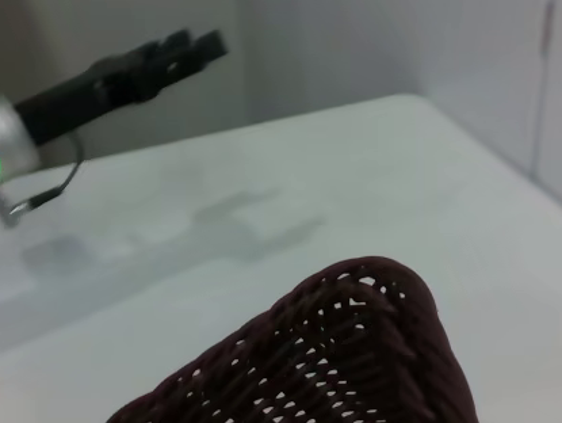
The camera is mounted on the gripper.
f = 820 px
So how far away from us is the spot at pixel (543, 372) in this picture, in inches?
~22 in

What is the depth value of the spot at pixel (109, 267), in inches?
~27 in

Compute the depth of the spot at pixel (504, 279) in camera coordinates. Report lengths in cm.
~64 cm

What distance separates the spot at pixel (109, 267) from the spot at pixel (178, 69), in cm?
~20 cm

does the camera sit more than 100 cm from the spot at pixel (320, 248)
no

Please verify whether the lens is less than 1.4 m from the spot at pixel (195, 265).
yes

